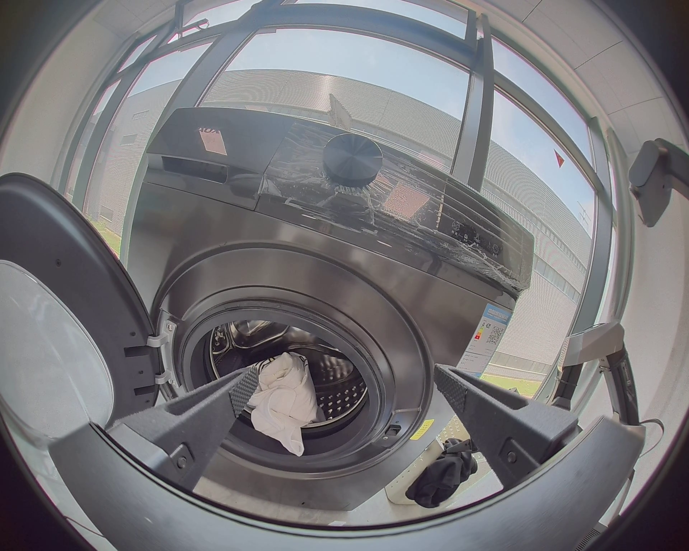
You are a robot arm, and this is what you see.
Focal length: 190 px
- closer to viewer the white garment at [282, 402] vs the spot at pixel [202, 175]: the spot at pixel [202, 175]
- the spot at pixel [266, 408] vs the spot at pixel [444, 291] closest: the spot at pixel [444, 291]
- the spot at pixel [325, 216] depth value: 19.0 cm
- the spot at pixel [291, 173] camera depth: 17.2 cm
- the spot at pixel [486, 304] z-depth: 21.6 cm
